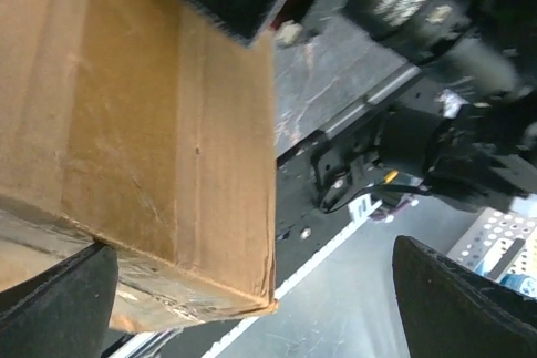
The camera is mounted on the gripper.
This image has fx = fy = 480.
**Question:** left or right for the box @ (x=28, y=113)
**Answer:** left

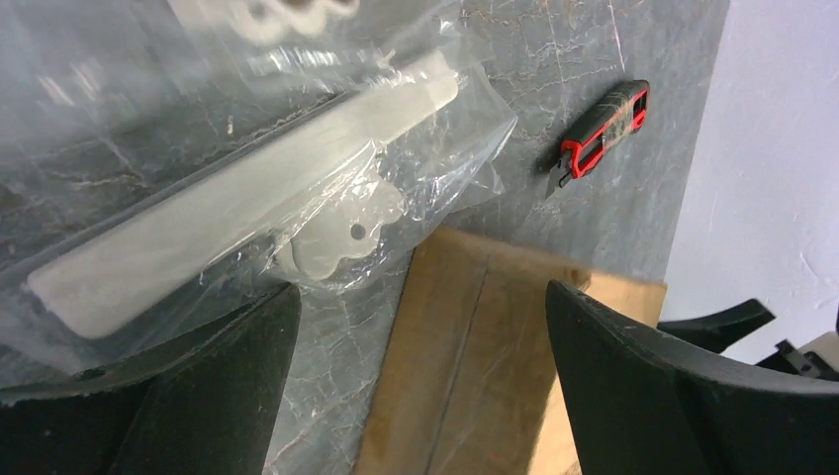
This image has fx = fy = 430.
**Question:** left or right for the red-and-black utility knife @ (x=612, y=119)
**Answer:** right

